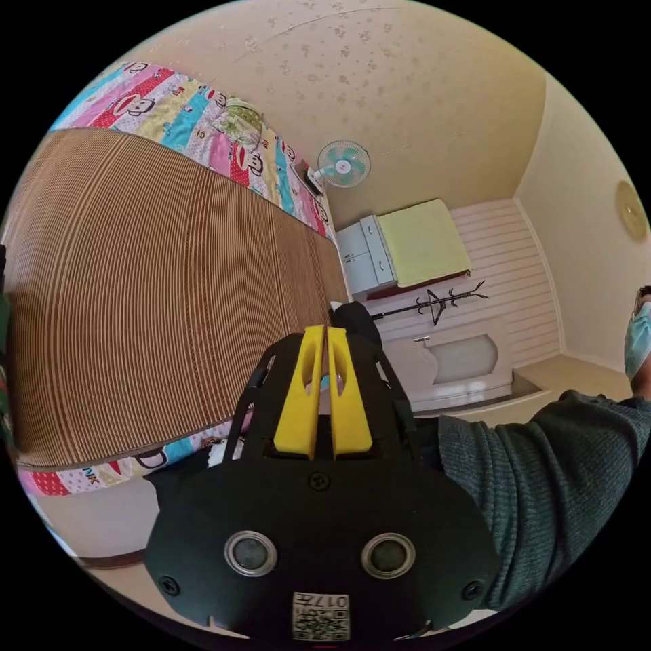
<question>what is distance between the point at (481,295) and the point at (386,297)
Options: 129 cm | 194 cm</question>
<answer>129 cm</answer>
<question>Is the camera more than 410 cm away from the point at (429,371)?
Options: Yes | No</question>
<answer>No</answer>
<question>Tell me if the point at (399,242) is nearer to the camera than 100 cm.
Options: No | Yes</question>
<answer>No</answer>
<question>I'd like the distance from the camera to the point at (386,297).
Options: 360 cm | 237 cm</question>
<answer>237 cm</answer>
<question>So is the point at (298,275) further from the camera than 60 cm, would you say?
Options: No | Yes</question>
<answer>Yes</answer>
